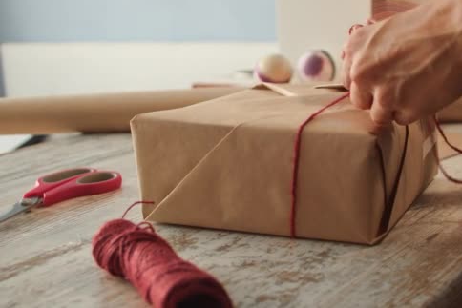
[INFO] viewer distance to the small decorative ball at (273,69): 1.72 m
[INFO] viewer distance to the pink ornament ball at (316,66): 1.71 m
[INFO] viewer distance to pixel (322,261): 1.01 m
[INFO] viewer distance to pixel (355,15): 1.75 m
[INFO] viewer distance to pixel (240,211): 1.07 m
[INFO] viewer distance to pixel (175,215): 1.09 m
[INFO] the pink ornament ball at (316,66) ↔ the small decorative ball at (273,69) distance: 0.07 m
